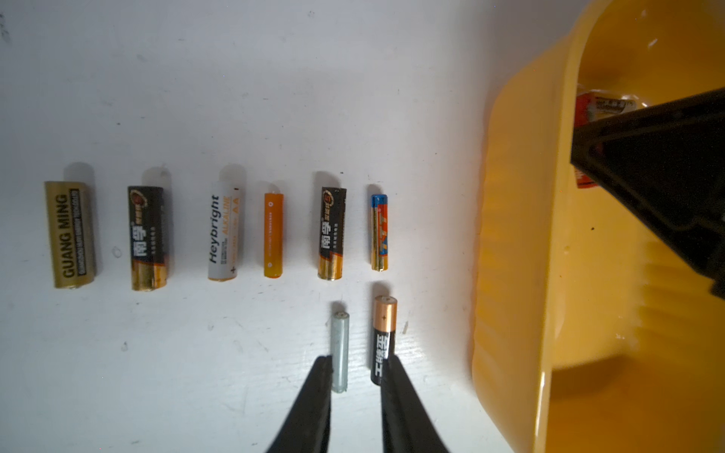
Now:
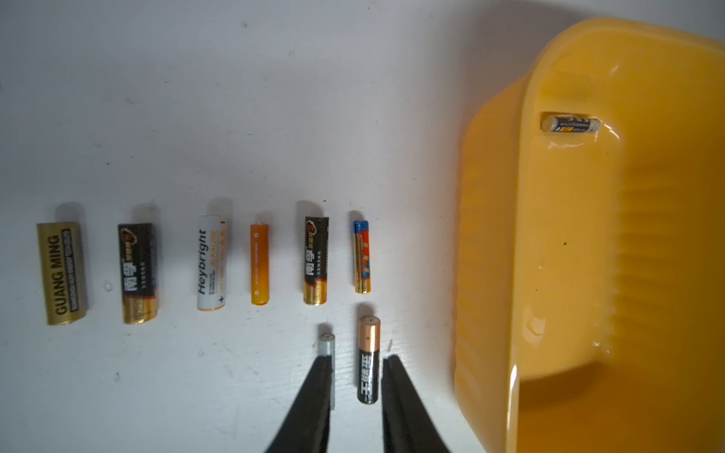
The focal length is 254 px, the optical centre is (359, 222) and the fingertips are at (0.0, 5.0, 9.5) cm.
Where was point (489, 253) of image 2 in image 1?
[518, 228]
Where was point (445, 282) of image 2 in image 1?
[465, 264]
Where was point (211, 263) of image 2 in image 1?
[223, 231]
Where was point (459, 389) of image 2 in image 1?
[478, 377]
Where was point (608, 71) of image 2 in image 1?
[646, 45]
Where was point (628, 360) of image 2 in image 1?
[656, 354]
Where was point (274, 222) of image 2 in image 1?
[289, 192]
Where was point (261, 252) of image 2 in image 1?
[275, 222]
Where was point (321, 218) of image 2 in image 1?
[339, 189]
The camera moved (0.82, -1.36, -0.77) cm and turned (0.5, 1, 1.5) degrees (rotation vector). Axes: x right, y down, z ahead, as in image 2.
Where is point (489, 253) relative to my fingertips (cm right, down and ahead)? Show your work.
Match in image 1: (518, 228)
Lens distortion: small
Without the rotation = (518, 228) rotated by (-0.5, -1, -1.5) degrees = (512, 226)
Shift in y = 226 - 253 = -27 px
Pixels from centre = 226 - 222 = 4 px
Depth = (focal length × move down - pixels from centre × move ahead) / shift = (254 × (-1.36) - 4 × (-0.77)) / (-27) = (-345.44 - (-3.08)) / (-27) = -342.36 / (-27) = 12.7 cm
Right of the camera ≈ 6.5 cm
Down from the camera ≈ 1.4 cm
From the fingertips = (right, down, depth) - fingertips = (6.5, 1.4, 12.7) - (0.0, 5.0, 9.5) = (6.5, -3.6, 3.2) cm
Is that point where the fingertips would close? no
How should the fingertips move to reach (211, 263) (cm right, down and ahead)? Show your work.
Match in image 1: (223, 231)
Lens distortion: small, but non-square pixels can throw off triangulation
Depth ≈ 13.6 cm
Right of the camera ≈ -7.9 cm
Down from the camera ≈ 2.0 cm
From the fingertips = (right, down, depth) - fingertips = (-7.9, 2.0, 13.6) - (0.0, 5.0, 9.5) = (-7.9, -3.0, 4.1) cm
Is that point where the fingertips would close? no
